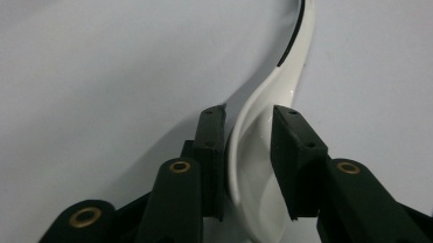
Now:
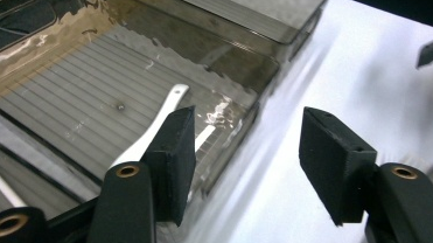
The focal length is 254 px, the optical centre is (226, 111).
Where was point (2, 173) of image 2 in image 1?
out of view
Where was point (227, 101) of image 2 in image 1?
out of view
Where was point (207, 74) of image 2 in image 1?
out of view
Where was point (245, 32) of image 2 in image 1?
out of view
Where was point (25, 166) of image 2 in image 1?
out of view
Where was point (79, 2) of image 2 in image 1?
out of view
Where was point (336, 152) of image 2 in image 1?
on the gripper
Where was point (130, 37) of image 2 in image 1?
out of view
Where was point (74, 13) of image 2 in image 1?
out of view
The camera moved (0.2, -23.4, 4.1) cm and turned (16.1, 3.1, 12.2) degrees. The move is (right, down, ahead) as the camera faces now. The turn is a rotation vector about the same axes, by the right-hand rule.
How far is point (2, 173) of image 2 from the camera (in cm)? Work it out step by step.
Same point in image 1: out of view, so can't triangulate
Estimated depth ≈ 21.0 cm
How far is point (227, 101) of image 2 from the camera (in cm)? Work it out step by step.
Same point in image 1: out of view, so can't triangulate
Estimated depth ≈ 27.9 cm
